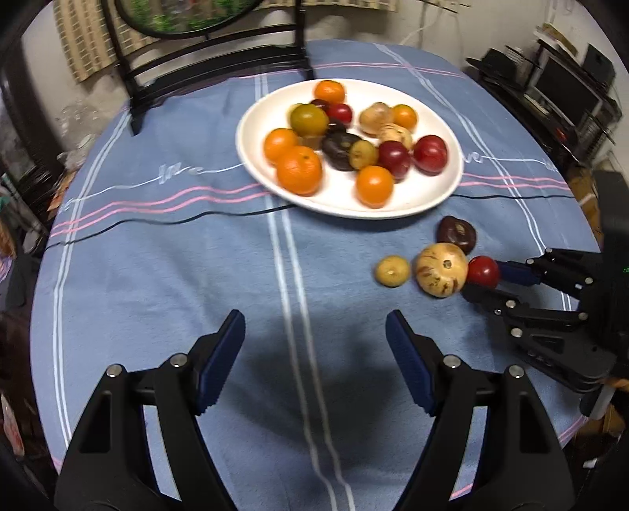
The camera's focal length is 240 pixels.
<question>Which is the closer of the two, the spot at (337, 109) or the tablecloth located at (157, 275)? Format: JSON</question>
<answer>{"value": "tablecloth located at (157, 275)"}</answer>
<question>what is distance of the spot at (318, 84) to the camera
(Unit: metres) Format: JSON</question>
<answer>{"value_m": 0.267}</answer>
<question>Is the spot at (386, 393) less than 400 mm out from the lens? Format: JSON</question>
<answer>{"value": true}</answer>
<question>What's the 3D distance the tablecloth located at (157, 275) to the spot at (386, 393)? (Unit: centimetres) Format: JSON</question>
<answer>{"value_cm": 21.6}</answer>
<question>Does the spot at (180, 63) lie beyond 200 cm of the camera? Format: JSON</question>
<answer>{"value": false}</answer>
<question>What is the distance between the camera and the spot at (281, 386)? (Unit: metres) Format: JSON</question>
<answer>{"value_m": 0.151}</answer>
